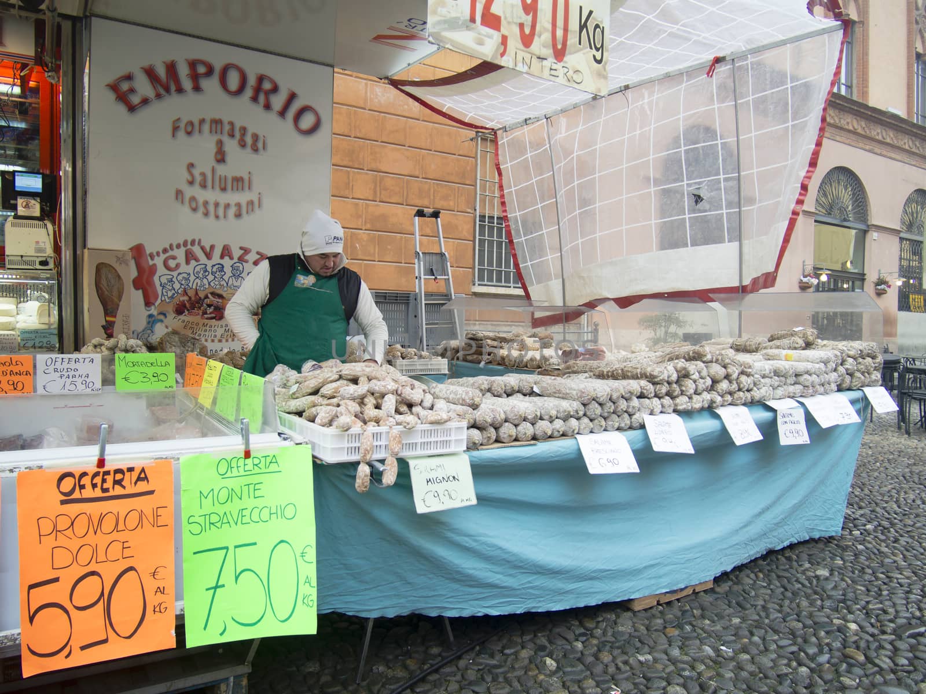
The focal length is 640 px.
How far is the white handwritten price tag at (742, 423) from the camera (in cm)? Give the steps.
Edge pixels: (728, 405), (751, 442)
True size ≈ 20.4 cm
Size in pixels = √((751 − 728)² + (442 − 405)²) = 44 px
Distance from the camera = focal length × true size / size in pixels = 640 × 20.4 / 44 = 296.7 cm
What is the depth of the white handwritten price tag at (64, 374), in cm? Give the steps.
Edge pixels: (35, 375), (101, 373)
True size ≈ 28.3 cm
Size in pixels = √((101 − 35)² + (375 − 373)²) = 66 px
Distance from the camera = focal length × true size / size in pixels = 640 × 28.3 / 66 = 274.4 cm
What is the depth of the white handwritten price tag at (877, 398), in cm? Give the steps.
Edge pixels: (861, 389), (898, 410)
True size ≈ 26.0 cm
Size in pixels = √((898 − 861)² + (410 − 389)²) = 43 px
Distance from the camera = focal length × true size / size in pixels = 640 × 26.0 / 43 = 387.0 cm
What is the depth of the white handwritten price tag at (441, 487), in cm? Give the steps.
Edge pixels: (411, 487), (472, 477)
True size ≈ 19.7 cm
Size in pixels = √((472 − 411)² + (487 − 477)²) = 62 px
Distance from the camera = focal length × true size / size in pixels = 640 × 19.7 / 62 = 203.4 cm
